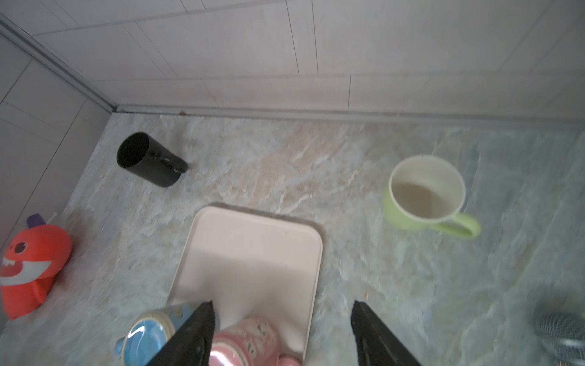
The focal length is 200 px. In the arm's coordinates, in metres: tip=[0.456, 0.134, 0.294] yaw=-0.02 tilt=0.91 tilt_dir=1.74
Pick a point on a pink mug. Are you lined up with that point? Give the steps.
Pink mug: at (246, 345)
Going straight down, the gripper lands at: (322, 298)
Offset right in the image: about -0.090 m
Offset up in the image: about -0.048 m
Image right, in the arm's axes = (cos(yaw), sin(yaw)) = (cos(-0.02), sin(-0.02)) = (1.000, -0.020)
Image up, in the arm's axes = (-sin(yaw), cos(yaw)) = (0.020, 1.000)
Move = offset right * image right + offset up * image up = -0.090 * (1.000, -0.020) + (-0.048) * (0.020, 1.000) = (-0.091, -0.046) m
New position = tip + move = (0.456, 0.134) + (-0.091, -0.046) = (0.365, 0.088) m
Distance to move = sqrt((-0.091)^2 + (-0.046)^2) = 0.102 m
Lined up (within 0.02 m)? 0.102 >= 0.02, so no
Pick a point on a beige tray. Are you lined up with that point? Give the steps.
Beige tray: at (250, 260)
Going straight down, the gripper lands at: (322, 298)
Offset right in the image: about -0.130 m
Offset up in the image: about 0.060 m
Image right, in the arm's axes = (cos(yaw), sin(yaw)) = (cos(-0.02), sin(-0.02)) = (1.000, -0.020)
Image up, in the arm's axes = (-sin(yaw), cos(yaw)) = (0.020, 1.000)
Move = offset right * image right + offset up * image up = -0.130 * (1.000, -0.020) + 0.060 * (0.020, 1.000) = (-0.129, 0.063) m
New position = tip + move = (0.456, 0.134) + (-0.129, 0.063) = (0.327, 0.197) m
Distance to move = sqrt((-0.129)^2 + 0.063^2) = 0.144 m
Lined up (within 0.02 m)? 0.144 >= 0.02, so no
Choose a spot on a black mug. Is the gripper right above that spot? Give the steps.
Black mug: at (157, 166)
Going straight down, the gripper lands at: (322, 298)
Offset right in the image: about -0.328 m
Offset up in the image: about 0.233 m
Image right, in the arm's axes = (cos(yaw), sin(yaw)) = (cos(-0.02), sin(-0.02)) = (1.000, -0.020)
Image up, in the arm's axes = (-sin(yaw), cos(yaw)) = (0.020, 1.000)
Move = offset right * image right + offset up * image up = -0.328 * (1.000, -0.020) + 0.233 * (0.020, 1.000) = (-0.323, 0.240) m
New position = tip + move = (0.456, 0.134) + (-0.323, 0.240) = (0.133, 0.374) m
Distance to move = sqrt((-0.323)^2 + 0.240^2) = 0.402 m
Lined up (within 0.02 m)? 0.402 >= 0.02, so no
